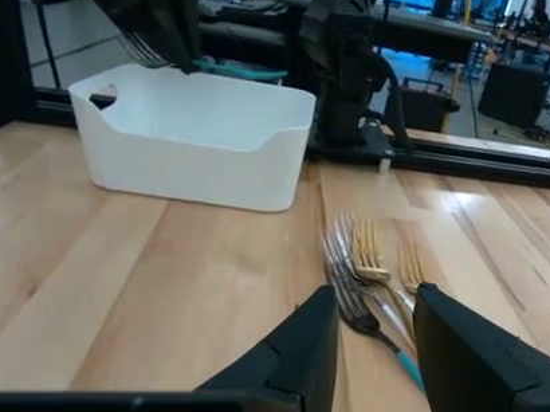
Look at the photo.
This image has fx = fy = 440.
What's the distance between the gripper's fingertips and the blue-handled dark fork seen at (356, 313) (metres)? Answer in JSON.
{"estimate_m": 0.18}

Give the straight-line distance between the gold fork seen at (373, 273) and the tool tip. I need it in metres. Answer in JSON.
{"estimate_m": 0.22}

